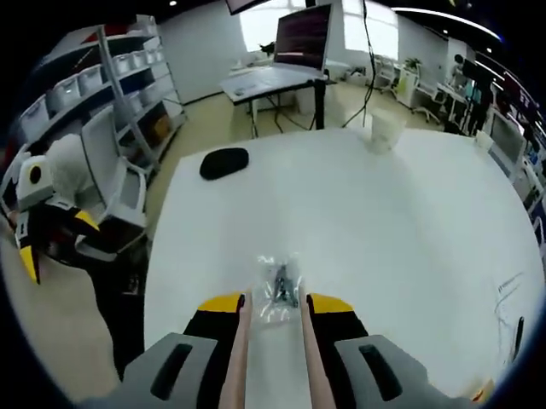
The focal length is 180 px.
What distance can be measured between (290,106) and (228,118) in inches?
37.48

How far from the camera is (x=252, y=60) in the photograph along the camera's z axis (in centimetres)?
162.4

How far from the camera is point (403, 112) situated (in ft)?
7.30

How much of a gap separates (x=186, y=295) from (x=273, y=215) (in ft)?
0.55

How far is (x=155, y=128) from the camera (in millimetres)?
1751

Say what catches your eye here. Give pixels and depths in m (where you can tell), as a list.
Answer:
- white table [384,221]: 0.230 m
- clear food packet [277,290]

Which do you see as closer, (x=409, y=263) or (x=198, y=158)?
(x=409, y=263)

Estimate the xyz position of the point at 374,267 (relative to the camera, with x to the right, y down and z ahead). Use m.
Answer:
(0.123, 0.071, 0.193)

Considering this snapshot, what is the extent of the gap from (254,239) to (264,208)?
53 mm

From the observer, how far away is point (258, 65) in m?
1.54

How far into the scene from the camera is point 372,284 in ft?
0.60

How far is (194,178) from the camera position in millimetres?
341

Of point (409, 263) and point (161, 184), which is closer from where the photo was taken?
point (409, 263)

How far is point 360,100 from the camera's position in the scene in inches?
99.21

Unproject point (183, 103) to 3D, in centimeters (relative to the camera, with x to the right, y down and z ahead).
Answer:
(-224.5, -262.2, 342.2)

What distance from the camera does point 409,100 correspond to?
2250mm

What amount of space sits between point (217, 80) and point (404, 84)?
3.96 m

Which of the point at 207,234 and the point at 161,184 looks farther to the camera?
the point at 161,184
